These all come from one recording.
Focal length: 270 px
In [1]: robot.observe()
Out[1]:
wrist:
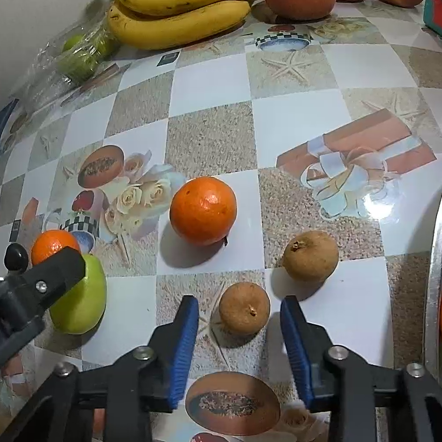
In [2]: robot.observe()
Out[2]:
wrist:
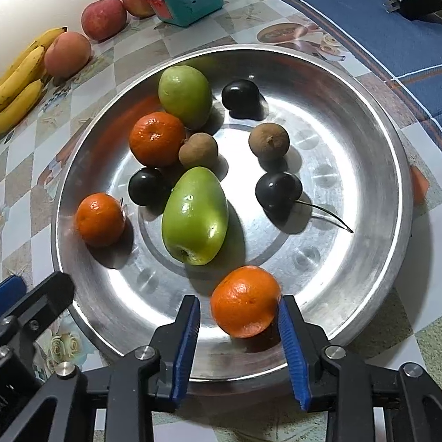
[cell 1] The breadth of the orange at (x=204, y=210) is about 1.4 in.
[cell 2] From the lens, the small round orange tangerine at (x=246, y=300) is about 4.7 in away.
